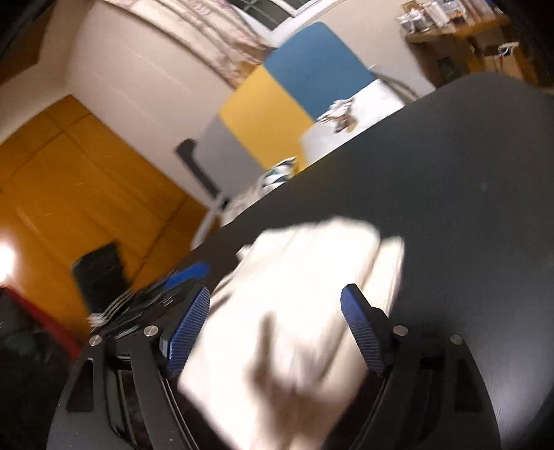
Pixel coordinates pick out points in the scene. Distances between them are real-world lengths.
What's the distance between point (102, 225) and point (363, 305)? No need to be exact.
About 164 cm, straight-line.

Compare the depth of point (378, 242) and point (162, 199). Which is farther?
Point (162, 199), it's more distant.

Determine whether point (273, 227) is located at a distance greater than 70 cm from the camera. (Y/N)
N.

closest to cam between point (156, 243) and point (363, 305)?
Point (363, 305), I think.

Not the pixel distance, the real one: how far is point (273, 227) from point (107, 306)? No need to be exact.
That's roughly 34 cm.

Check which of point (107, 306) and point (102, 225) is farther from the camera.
My answer is point (102, 225).

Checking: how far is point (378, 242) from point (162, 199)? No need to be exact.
I'd say 178 cm.

